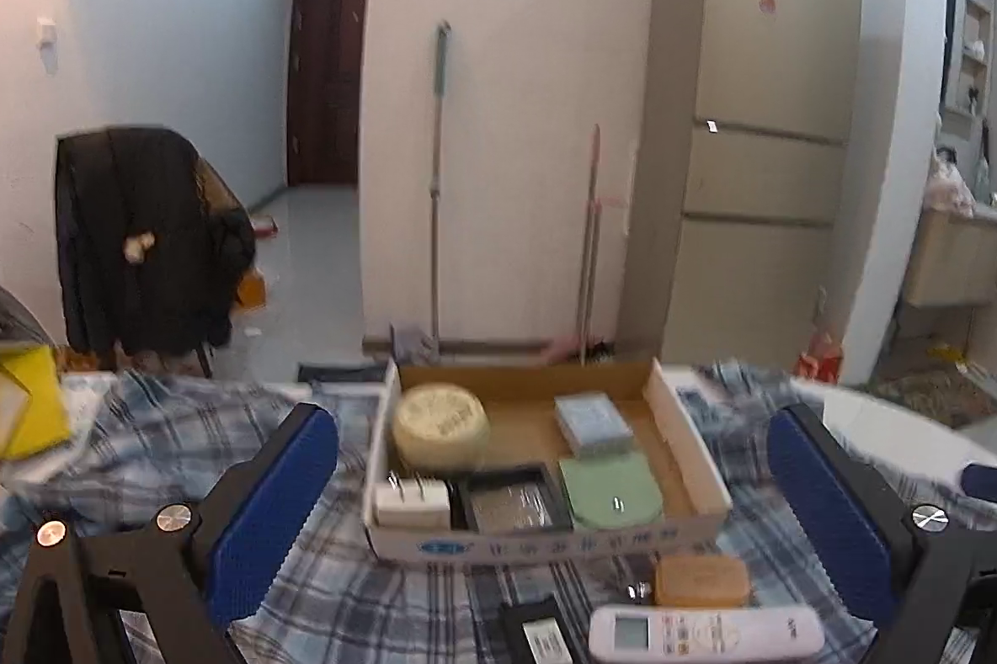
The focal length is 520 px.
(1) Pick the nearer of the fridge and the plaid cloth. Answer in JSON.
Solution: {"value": "plaid cloth"}
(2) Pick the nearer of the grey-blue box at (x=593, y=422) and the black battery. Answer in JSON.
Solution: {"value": "black battery"}
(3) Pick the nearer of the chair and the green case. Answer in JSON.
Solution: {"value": "green case"}
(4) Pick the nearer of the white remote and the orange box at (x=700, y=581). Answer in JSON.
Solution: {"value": "white remote"}
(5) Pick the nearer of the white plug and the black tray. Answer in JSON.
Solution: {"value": "white plug"}
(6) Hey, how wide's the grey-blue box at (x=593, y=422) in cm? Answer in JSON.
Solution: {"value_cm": 5.2}
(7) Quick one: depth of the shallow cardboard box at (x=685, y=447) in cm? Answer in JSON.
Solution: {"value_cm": 38.7}
